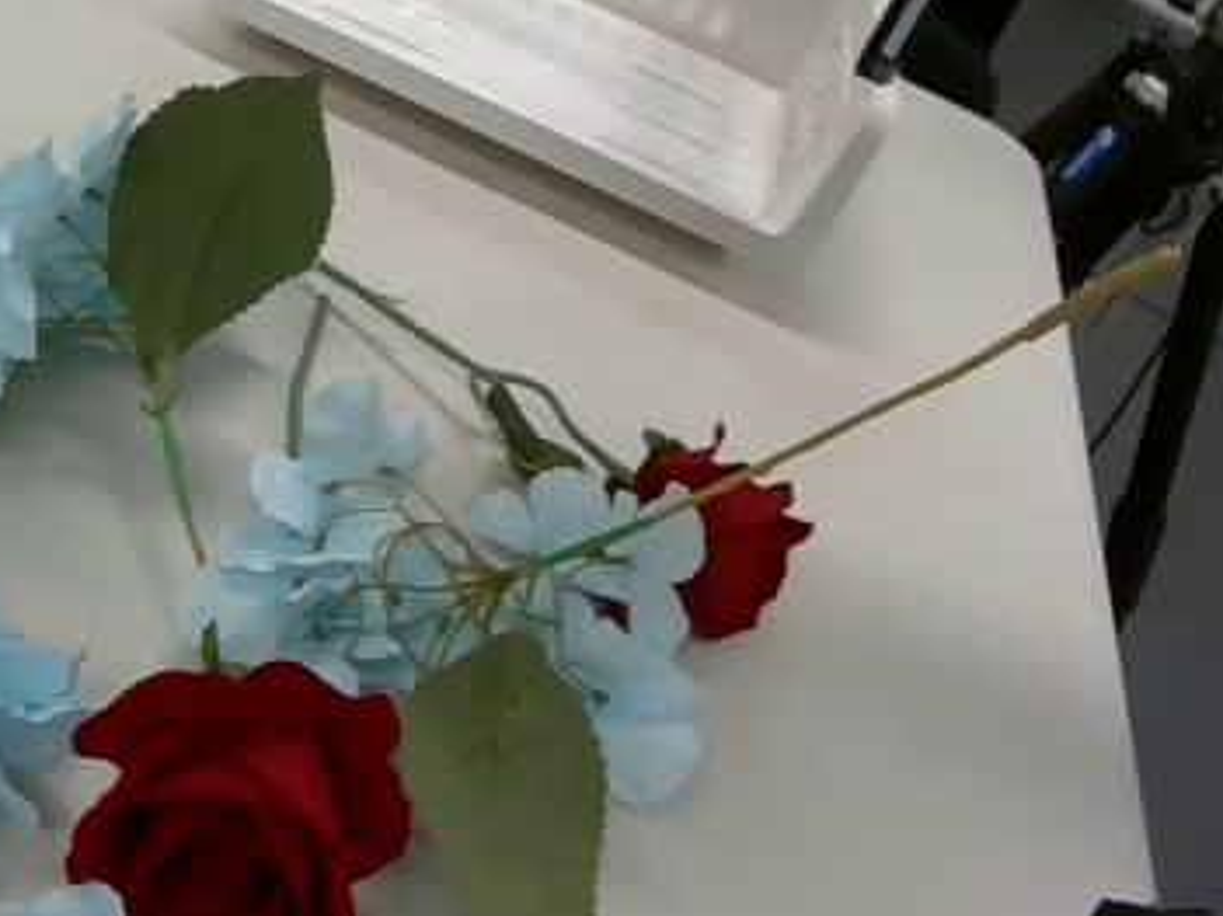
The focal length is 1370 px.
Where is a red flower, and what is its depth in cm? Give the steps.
Pixel: (259, 823)
Edge pixels: (88, 811), (408, 830)
Size in the image = √((408 − 88)² + (830 − 811)²) = 321 px
True size ≈ 8.7 cm
Distance = focal length × true size / size in the image = 1370 × 8.7 / 321 = 37.1 cm
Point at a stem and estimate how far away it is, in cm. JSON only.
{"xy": [590, 437], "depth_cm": 60.5}
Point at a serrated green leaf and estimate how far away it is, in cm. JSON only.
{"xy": [506, 778], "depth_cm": 41.1}
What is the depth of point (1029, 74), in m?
3.381
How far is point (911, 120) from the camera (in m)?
0.997
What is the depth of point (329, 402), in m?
0.472
